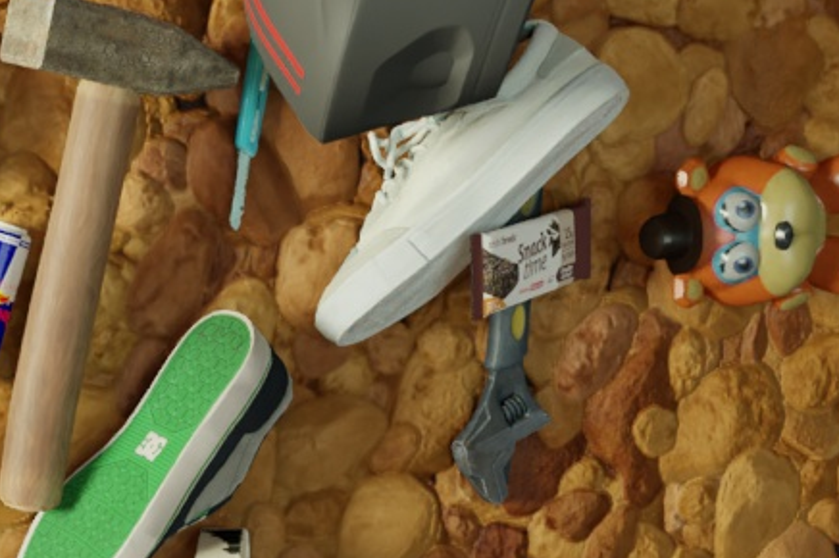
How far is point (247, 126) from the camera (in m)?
1.09
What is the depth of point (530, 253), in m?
1.14
